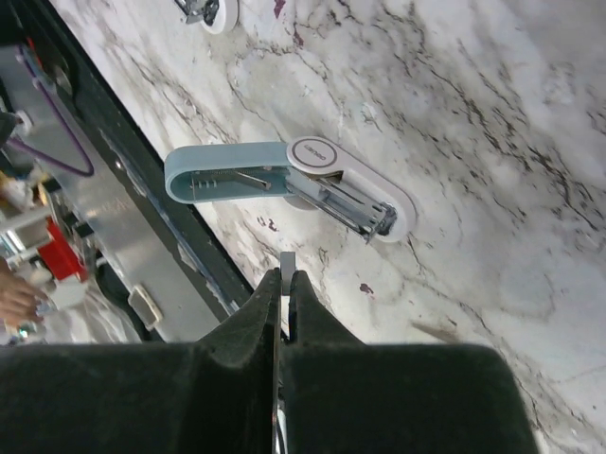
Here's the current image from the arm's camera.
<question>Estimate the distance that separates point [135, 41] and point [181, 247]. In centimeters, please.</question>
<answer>21.2 centimeters</answer>
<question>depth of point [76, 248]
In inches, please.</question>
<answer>35.8 inches</answer>
